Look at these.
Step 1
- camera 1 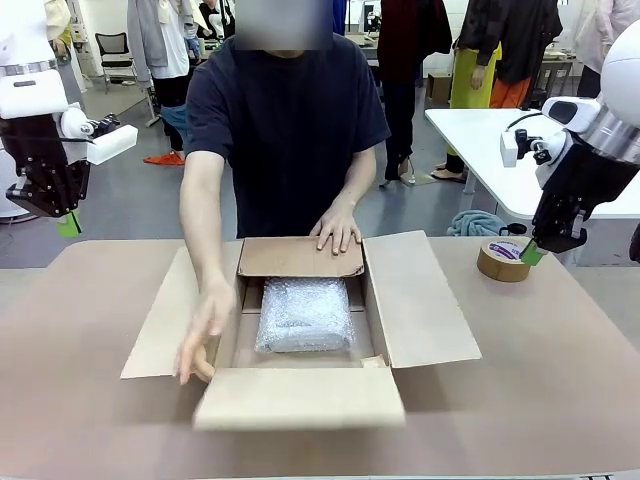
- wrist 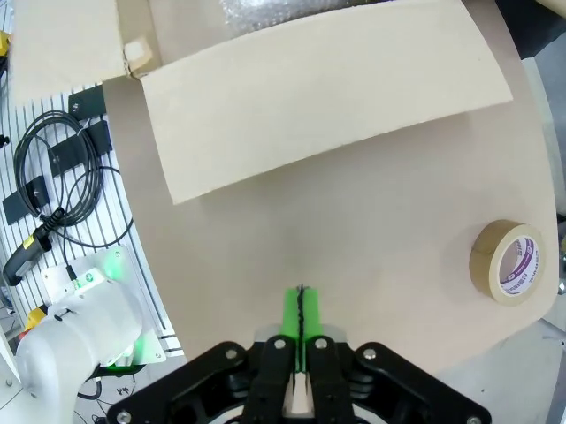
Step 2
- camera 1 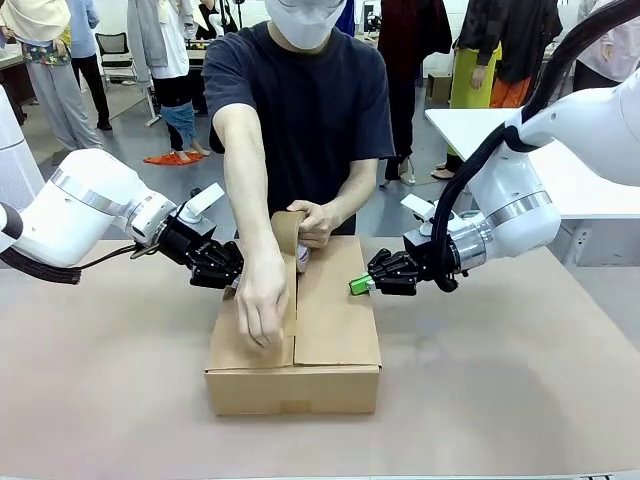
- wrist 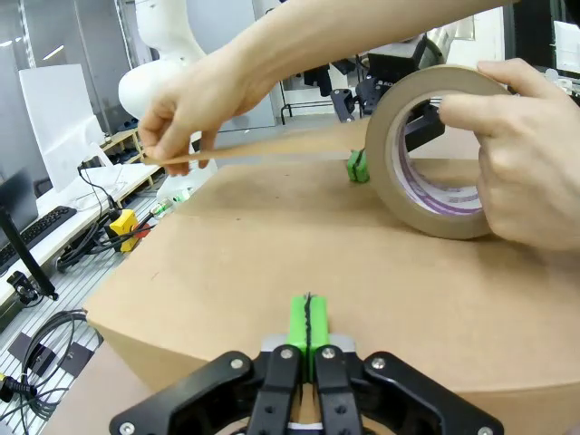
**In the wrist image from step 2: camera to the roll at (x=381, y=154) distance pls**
About 195 mm.

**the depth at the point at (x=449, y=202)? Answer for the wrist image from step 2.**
About 210 mm.

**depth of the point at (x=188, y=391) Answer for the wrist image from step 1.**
About 82 mm.

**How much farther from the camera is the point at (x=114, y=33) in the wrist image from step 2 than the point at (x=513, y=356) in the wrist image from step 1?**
1278 mm.

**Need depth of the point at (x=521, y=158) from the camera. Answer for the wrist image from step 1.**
About 353 mm.

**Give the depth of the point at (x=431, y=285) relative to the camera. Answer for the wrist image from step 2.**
About 171 mm.

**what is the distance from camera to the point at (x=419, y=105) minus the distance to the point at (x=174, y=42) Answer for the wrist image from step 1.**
About -106 mm.

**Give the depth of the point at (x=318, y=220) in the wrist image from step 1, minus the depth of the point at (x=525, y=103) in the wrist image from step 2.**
249 mm.

